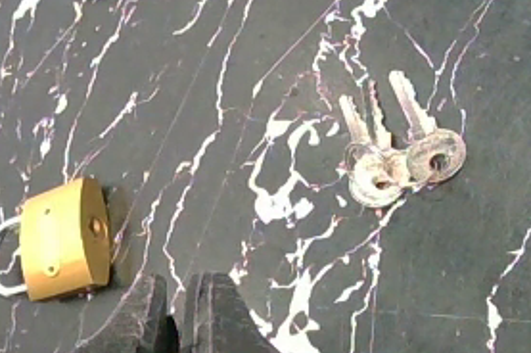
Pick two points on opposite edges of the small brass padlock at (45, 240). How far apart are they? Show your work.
Actual span ≈ 4.7 cm
Opposite edges: (34, 196), (59, 296)
Span in the image = √((59 - 34)² + (296 - 196)²) = 103 px
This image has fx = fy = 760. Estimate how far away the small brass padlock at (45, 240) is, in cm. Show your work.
Distance = focal length × actual span / span in the image = 760 × 4.7 / 103 = 34.7 cm
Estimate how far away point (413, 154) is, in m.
0.25
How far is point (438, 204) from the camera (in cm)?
24.7
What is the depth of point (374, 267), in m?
0.26
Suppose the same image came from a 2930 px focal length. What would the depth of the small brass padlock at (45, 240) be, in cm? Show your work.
Distance = focal length × actual span / span in the image = 2930 × 4.7 / 103 = 133.7 cm
